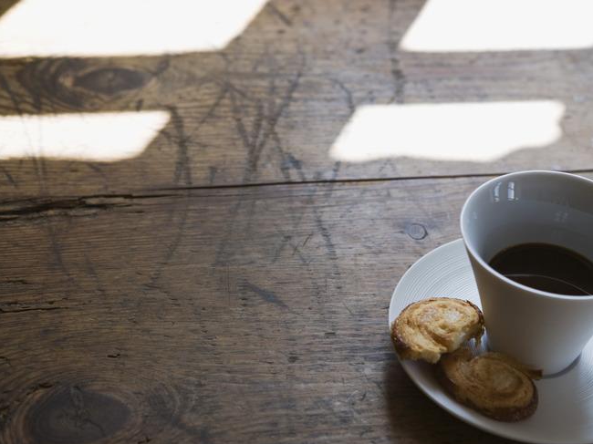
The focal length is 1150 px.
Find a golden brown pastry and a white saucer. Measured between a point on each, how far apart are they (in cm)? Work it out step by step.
Golden brown pastry: at (491, 384), depth ≈ 53.2 cm
White saucer: at (578, 392), depth ≈ 54.6 cm
Offset in the image plane ≈ 4.4 cm
Depth offset = 54.6 − 53.2 = 1.4 cm
Total distance = √(offset in the image plane² + depth offset²) = √(4.4² + 1.4²) = 4.6 cm
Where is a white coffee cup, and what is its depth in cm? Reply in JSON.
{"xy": [576, 232], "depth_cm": 57.2}
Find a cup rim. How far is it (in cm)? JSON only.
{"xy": [549, 294], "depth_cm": 51.3}
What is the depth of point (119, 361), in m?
0.57
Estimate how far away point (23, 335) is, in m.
0.58
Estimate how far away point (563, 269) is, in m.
0.57
